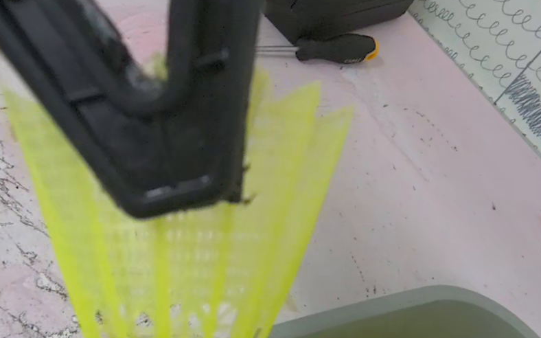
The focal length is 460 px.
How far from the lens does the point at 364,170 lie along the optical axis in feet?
1.331

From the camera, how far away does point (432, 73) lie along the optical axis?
1.759 ft

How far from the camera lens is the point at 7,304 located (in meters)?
0.240

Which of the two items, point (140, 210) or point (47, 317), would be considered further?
point (47, 317)

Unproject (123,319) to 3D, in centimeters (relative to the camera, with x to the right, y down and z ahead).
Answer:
(-2.5, 2.3, 7.2)

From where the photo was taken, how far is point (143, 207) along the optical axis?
0.193 ft

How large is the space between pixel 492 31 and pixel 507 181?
0.611ft

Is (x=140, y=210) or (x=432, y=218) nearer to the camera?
(x=140, y=210)

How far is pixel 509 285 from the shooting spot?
1.245 feet

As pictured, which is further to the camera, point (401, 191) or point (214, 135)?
point (401, 191)

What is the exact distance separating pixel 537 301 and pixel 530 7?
0.298 metres

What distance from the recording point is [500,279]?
0.381 m

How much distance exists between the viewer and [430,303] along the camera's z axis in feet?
0.862

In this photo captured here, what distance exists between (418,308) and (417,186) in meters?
0.170

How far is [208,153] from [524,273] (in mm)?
402

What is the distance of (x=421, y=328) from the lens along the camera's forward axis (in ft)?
0.917

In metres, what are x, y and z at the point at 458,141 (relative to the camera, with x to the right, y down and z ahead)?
(0.176, -0.023, 0.472)

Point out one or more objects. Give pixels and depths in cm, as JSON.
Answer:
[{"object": "screwdriver", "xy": [338, 51], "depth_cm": 47.1}]
